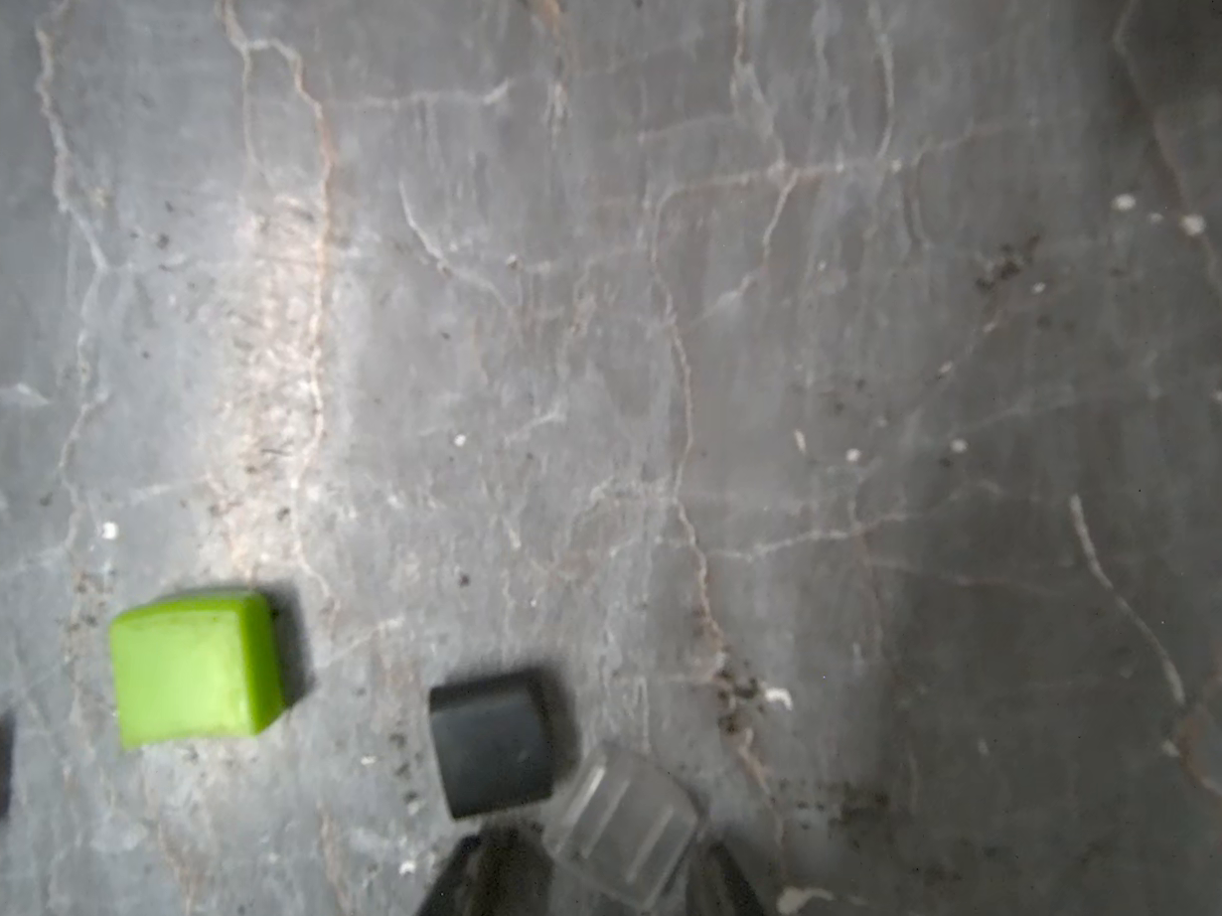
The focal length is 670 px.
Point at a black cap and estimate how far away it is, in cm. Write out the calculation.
Pixel: (494, 744)
Opposite edges: (435, 755), (551, 729)
Span in pixels = sqrt((551 - 435)^2 + (755 - 729)^2) = 119 px
True span: about 1.6 cm
Distance from the camera = focal length * true span / span in pixels = 670 * 1.6 / 119 = 9.0 cm
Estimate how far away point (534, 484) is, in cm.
9.3
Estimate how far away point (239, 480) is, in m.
0.09
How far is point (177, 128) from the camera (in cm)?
9.0
